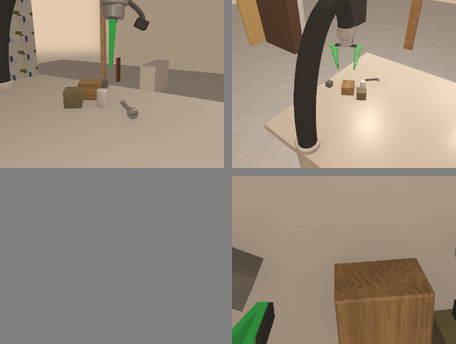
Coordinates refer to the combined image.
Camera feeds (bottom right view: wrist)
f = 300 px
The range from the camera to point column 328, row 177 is 7.3 inches.
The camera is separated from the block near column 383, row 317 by 7.1 inches.
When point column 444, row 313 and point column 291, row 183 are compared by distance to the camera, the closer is point column 291, row 183.
